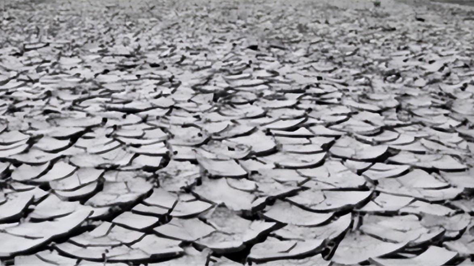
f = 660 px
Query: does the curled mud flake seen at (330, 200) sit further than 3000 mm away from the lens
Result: No
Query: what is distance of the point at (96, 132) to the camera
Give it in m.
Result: 2.017 m
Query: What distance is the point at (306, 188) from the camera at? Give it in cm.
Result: 169.1 cm
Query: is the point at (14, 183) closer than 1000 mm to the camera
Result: No
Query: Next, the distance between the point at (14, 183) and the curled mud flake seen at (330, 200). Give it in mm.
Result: 803 mm
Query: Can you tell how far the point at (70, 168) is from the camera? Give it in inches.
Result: 70.0 in
